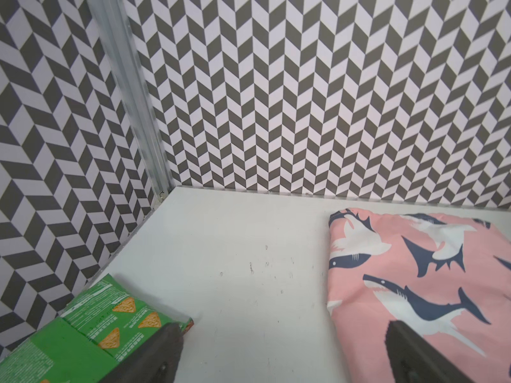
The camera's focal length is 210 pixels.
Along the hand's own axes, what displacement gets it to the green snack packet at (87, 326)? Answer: 18.7 cm to the left, 12.5 cm down and 8.2 cm forward
